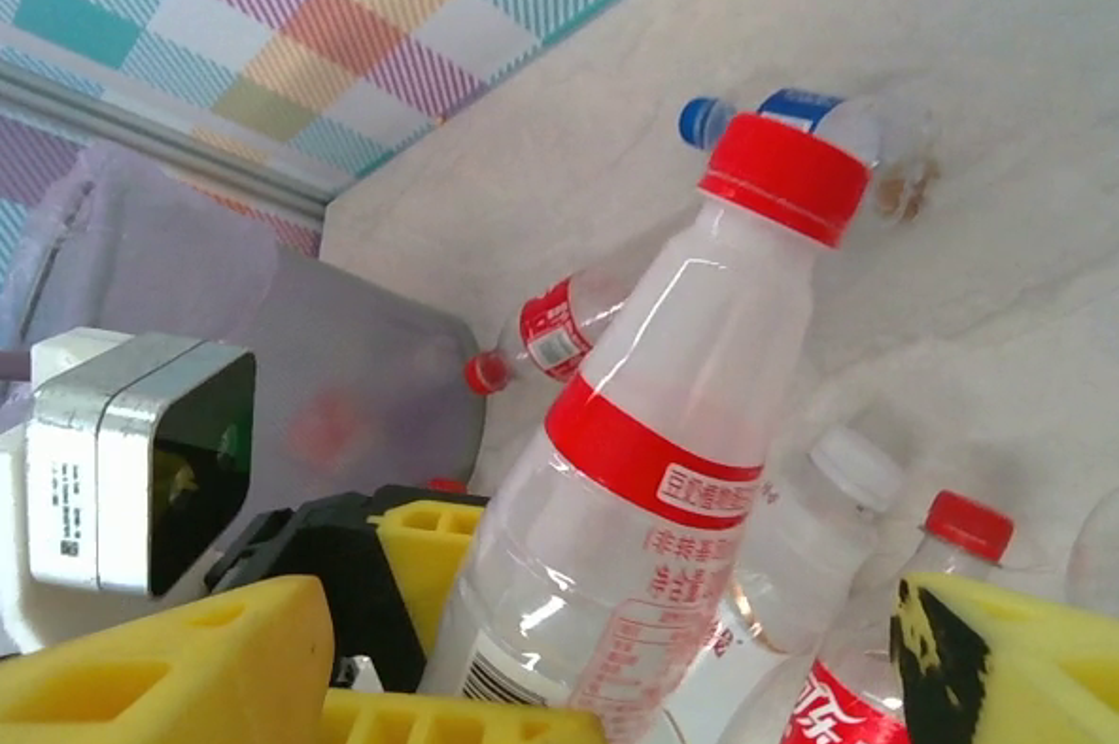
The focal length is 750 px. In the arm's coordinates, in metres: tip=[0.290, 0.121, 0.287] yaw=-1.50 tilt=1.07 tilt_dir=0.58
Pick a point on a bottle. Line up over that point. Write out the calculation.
Bottle: pixel (662, 444)
Where the gripper would land: (1097, 638)
Error right in the picture ≈ -0.016 m
Error up in the picture ≈ 0.030 m
Picture right, in the arm's axes = (cos(yaw), sin(yaw)) = (cos(-1.50), sin(-1.50)) = (0.071, -0.997)
Picture up, in the arm's axes = (-sin(yaw), cos(yaw)) = (0.997, 0.071)
Move = error right × picture right + error up × picture up = -0.016 × (0.071, -0.997) + 0.030 × (0.997, 0.071) = (0.029, 0.018) m
Goal = tip + move = (0.290, 0.121) + (0.029, 0.018) = (0.319, 0.139) m
Length of the move = √(0.029² + 0.018²) = 0.034 m
Lined up before the move (within 0.02 m)? 0.034 ≥ 0.02, so no
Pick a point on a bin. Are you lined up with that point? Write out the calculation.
Bin: pixel (208, 284)
Where the gripper would land: (1097, 638)
Error right in the picture ≈ -0.352 m
Error up in the picture ≈ 0.192 m
Picture right, in the arm's axes = (cos(yaw), sin(yaw)) = (cos(-1.50), sin(-1.50)) = (0.071, -0.997)
Picture up, in the arm's axes = (-sin(yaw), cos(yaw)) = (0.997, 0.071)
Move = error right × picture right + error up × picture up = -0.352 × (0.071, -0.997) + 0.192 × (0.997, 0.071) = (0.166, 0.365) m
Goal = tip + move = (0.290, 0.121) + (0.166, 0.365) = (0.456, 0.486) m
Length of the move = √(0.166² + 0.365²) = 0.401 m
Lined up (within 0.02 m)? 0.401 ≥ 0.02, so no
